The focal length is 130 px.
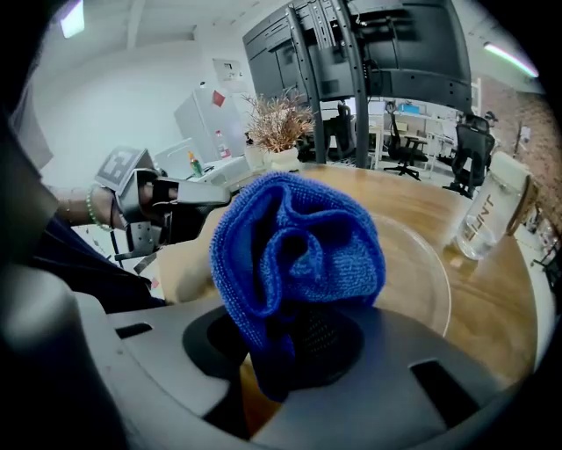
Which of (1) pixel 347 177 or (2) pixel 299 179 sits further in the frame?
(1) pixel 347 177

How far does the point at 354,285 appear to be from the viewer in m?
0.07

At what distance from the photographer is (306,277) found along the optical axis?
69mm

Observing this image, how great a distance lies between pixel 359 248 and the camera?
6.7 centimetres

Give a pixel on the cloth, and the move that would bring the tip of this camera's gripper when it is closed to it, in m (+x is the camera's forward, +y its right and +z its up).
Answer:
(299, 250), offset (-0.034, 0.018, 0.039)

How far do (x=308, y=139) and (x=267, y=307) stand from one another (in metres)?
2.80

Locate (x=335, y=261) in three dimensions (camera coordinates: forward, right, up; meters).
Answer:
(0.070, 0.032, -0.021)

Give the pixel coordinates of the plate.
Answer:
(421,281)

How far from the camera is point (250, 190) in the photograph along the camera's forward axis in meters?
0.07

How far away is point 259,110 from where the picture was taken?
1.092 ft

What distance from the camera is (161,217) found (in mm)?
152

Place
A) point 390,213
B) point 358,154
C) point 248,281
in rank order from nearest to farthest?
point 248,281, point 390,213, point 358,154

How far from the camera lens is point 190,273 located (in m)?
0.21

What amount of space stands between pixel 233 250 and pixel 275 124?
1.385 feet

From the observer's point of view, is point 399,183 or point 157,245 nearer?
point 157,245

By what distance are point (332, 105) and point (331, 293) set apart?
1.82 m

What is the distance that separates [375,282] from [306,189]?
0.219ft

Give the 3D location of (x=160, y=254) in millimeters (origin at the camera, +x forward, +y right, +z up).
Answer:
(277, -313, -80)

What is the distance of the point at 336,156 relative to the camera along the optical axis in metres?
1.60
